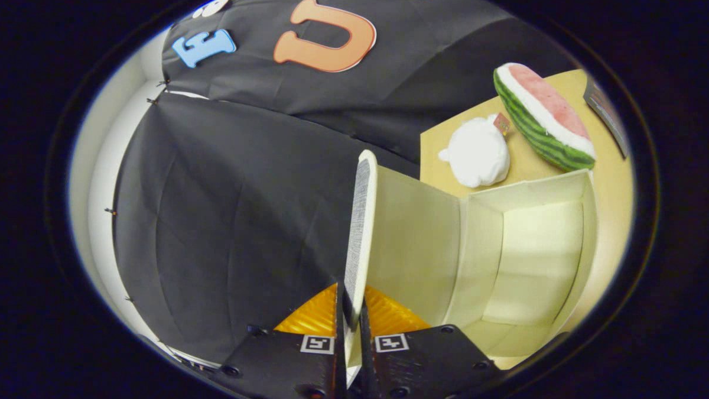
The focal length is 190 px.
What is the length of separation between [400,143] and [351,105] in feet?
1.032

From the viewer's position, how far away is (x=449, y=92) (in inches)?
18.64

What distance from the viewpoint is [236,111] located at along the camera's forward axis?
670 mm

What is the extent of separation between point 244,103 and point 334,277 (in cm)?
103.1

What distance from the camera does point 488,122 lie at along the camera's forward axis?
30.8 cm

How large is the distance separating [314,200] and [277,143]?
0.329m

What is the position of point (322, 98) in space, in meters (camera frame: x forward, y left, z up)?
(0.632, 0.122, 0.449)

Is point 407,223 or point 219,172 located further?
point 219,172

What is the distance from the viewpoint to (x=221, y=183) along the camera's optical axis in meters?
0.660

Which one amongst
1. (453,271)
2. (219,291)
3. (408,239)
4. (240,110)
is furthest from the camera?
(240,110)

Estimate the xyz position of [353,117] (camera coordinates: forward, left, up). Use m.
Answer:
(0.727, 0.003, 0.390)

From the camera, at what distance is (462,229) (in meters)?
0.225

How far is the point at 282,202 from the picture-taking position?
0.743m

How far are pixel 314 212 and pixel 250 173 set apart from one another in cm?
33.5

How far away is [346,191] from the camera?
831 mm

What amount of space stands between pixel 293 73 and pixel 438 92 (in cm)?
50.5

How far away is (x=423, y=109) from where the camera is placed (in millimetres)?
595

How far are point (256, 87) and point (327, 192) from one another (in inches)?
24.52

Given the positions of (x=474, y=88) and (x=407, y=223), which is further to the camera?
(x=474, y=88)

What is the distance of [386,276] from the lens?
166 millimetres

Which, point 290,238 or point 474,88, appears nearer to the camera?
point 474,88

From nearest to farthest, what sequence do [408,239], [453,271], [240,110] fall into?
[408,239]
[453,271]
[240,110]

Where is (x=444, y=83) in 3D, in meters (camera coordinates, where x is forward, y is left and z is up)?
(0.442, -0.286, 0.426)
